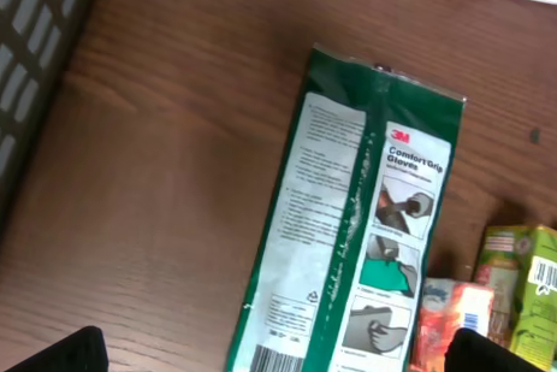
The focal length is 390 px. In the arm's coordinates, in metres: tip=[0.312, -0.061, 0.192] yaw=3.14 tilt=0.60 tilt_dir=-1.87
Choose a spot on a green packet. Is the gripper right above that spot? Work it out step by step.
Green packet: pixel (349, 235)
Going straight down, the gripper lands at: (219, 285)
Offset right in the picture ~ 0.095 m
Offset up in the picture ~ 0.038 m
Picture right, in the arm's axes = (cos(yaw), sin(yaw)) = (cos(3.14), sin(3.14)) = (-1.000, 0.002)
Picture up, in the arm's axes = (-sin(yaw), cos(yaw)) = (-0.002, -1.000)
Move = offset right * picture right + offset up * picture up = 0.095 * (-1.000, 0.002) + 0.038 * (-0.002, -1.000) = (-0.095, -0.038) m
Goal = tip + move = (0.312, -0.061) + (-0.095, -0.038) = (0.217, -0.099) m
Distance to move = sqrt((-0.095)**2 + (-0.038)**2) = 0.102 m
Lined up (within 0.02 m)? 0.102 >= 0.02, so no
